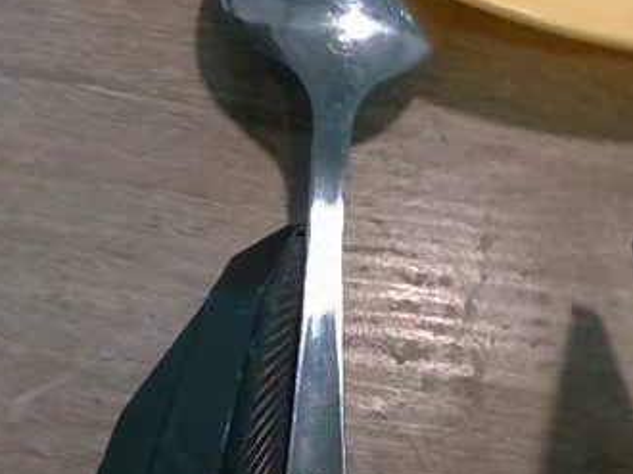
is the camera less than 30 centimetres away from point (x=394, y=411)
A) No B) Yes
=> B)
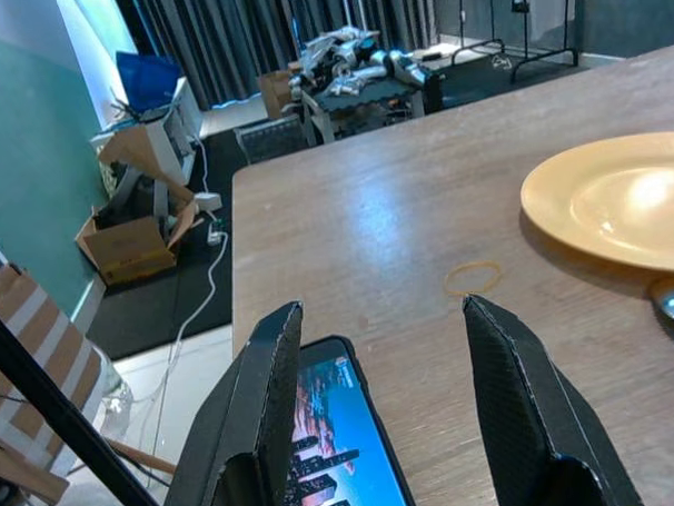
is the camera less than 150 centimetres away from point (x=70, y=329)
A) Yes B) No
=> A)
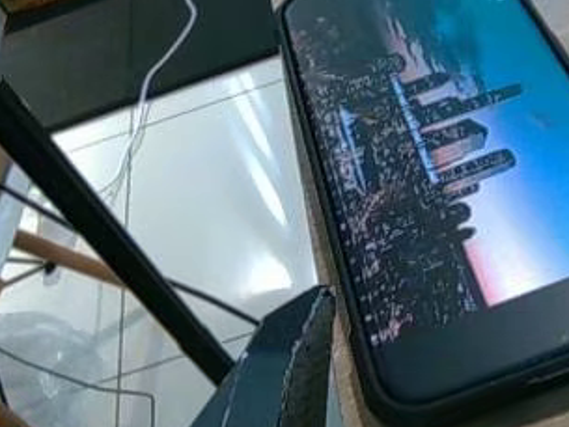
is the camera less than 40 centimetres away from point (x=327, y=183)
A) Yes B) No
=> A)
